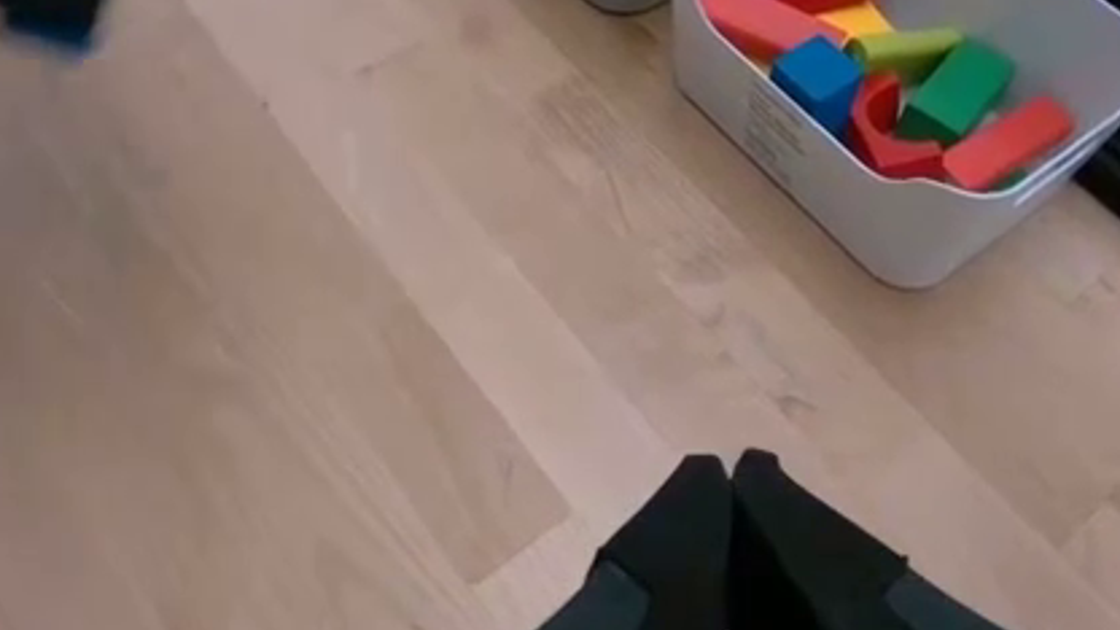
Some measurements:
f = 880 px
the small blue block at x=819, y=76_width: 35 millimeters
